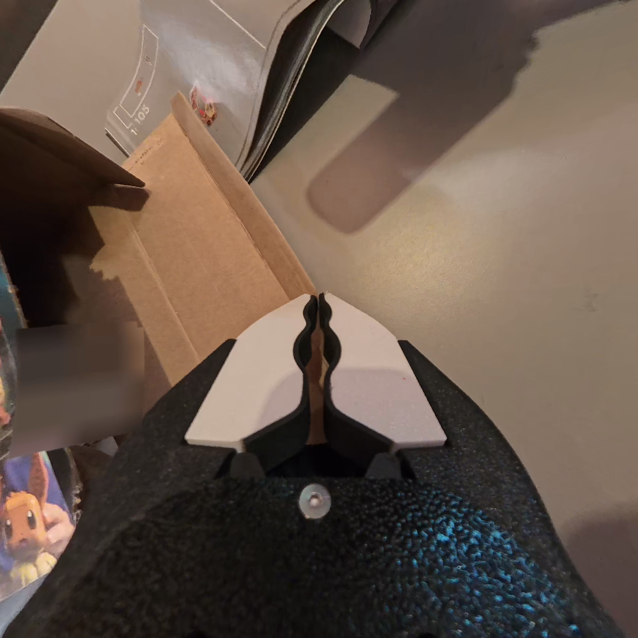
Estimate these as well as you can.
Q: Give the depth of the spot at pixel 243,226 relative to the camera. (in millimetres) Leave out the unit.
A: 173
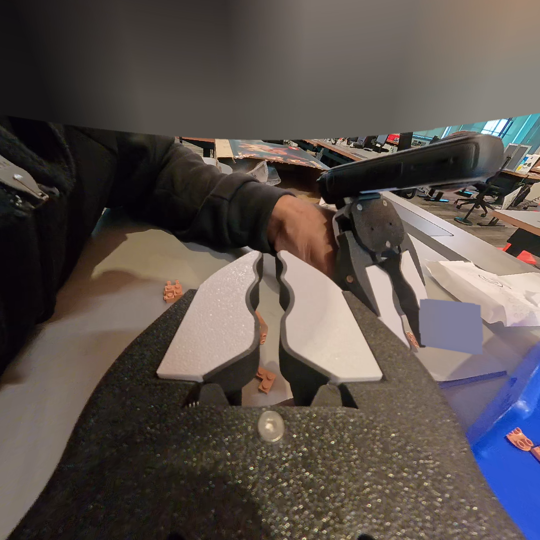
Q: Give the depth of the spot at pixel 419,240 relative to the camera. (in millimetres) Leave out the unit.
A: 459
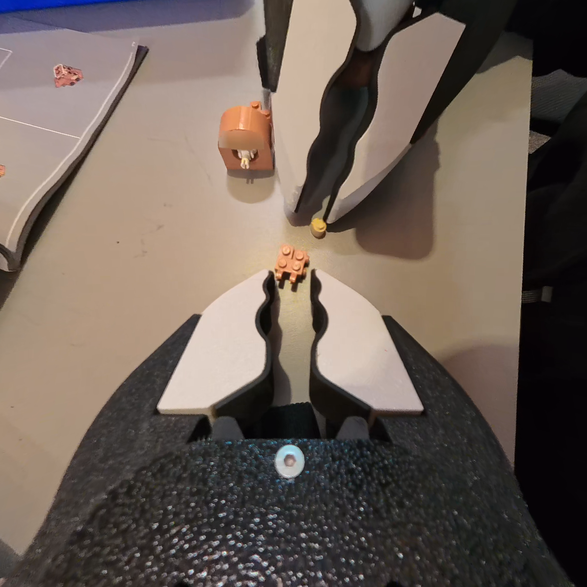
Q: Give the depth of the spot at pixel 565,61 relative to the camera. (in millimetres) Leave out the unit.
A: 191
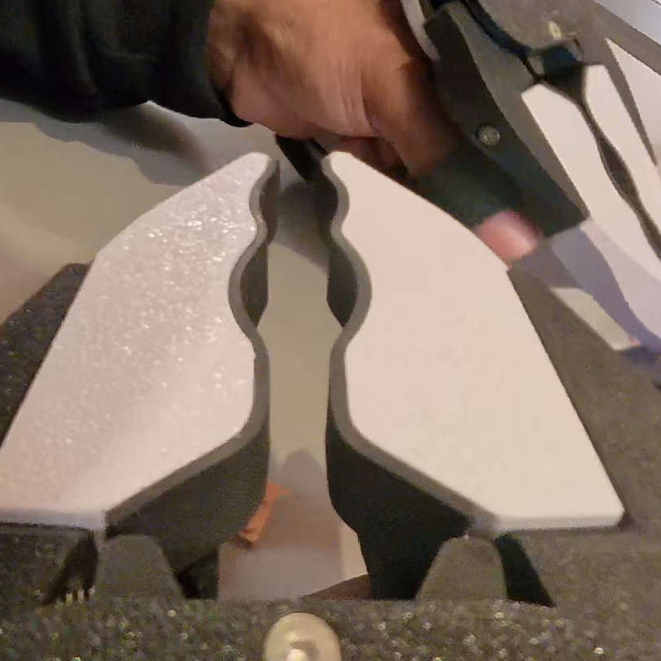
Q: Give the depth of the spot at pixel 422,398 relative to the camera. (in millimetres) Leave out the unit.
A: 79
